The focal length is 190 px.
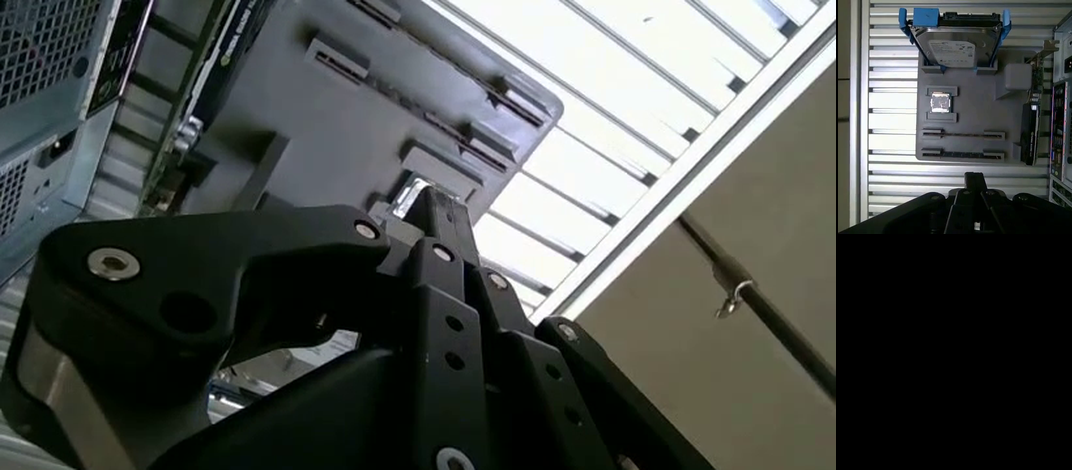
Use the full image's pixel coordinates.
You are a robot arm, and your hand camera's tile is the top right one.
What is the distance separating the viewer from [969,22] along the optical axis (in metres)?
0.20

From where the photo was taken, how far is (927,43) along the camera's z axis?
0.24 meters

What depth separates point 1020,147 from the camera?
31.0 centimetres

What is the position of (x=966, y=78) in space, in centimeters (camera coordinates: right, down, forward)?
(2.0, -7.0, 34.9)

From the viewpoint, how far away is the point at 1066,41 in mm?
324

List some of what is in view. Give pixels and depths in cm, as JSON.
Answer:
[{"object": "dark expansion card", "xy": [1029, 137], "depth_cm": 27.5}, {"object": "small square CPU", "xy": [940, 103], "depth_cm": 34.1}, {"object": "silver hard drive", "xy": [953, 46], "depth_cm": 24.8}, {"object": "ram", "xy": [962, 155], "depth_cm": 34.7}, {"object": "blue bracket", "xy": [927, 16], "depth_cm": 20.1}]

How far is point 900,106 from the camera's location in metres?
0.36

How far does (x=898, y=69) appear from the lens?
364 mm

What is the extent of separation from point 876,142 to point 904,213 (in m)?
0.30

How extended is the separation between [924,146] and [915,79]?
0.12 metres

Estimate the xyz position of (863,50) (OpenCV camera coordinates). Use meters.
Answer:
(-0.172, -0.127, 0.368)

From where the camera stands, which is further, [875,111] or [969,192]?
[875,111]

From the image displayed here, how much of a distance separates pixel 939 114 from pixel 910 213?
0.26 m

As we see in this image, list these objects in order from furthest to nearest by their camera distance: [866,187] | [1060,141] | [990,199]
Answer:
[866,187] > [1060,141] > [990,199]

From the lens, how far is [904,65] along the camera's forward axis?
0.36 metres

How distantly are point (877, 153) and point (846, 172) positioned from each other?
1.02m

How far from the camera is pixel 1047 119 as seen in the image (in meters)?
0.35

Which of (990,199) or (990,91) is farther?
(990,91)
